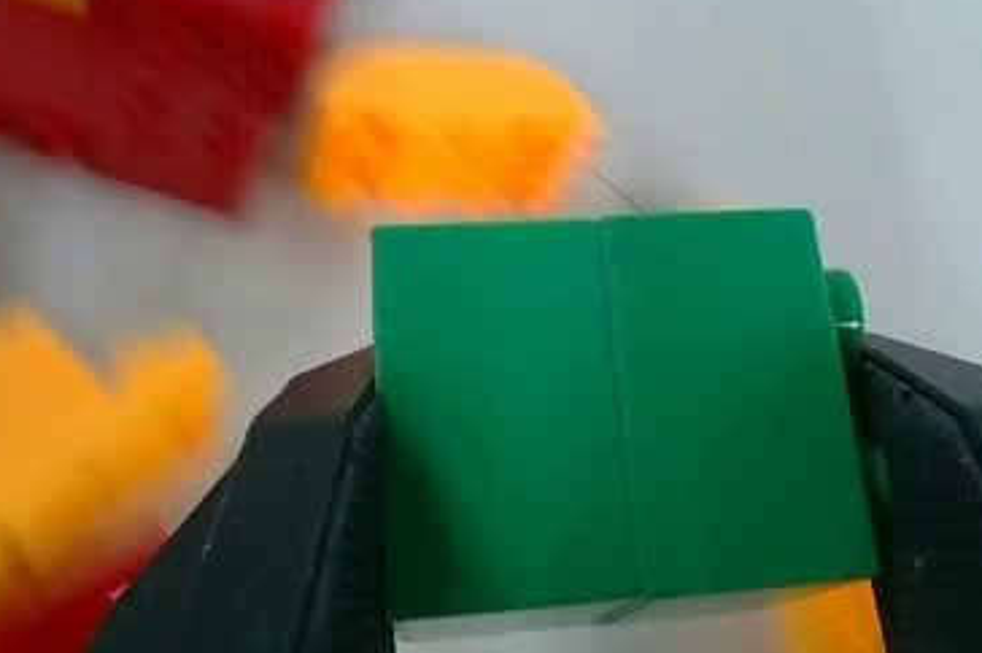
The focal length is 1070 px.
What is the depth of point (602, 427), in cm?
8.9
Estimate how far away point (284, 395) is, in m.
0.087
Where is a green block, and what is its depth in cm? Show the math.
Pixel: (619, 406)
Edges: (614, 220), (632, 608)
Apparent size = √((632 − 614)² + (608 − 220)²) = 388 px
Physical size ≈ 3.3 cm
Distance from the camera = focal length × physical size ÷ apparent size = 1070 × 3.3 ÷ 388 = 9.1 cm
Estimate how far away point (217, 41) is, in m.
0.209
